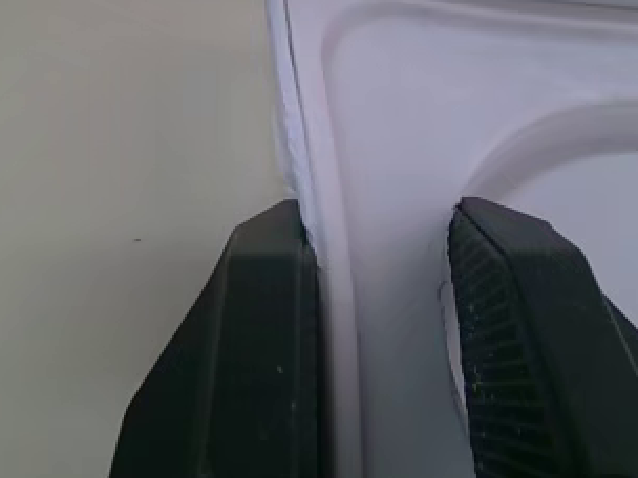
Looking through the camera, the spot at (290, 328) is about 2.7in away.
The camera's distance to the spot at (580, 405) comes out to 2.5in.
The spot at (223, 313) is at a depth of 2.8in.
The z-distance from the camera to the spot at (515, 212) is 3.3in.
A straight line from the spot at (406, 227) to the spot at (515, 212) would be 0.6in long.
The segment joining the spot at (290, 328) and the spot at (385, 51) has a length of 2.0in.
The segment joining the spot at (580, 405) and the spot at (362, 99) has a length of 2.0in.
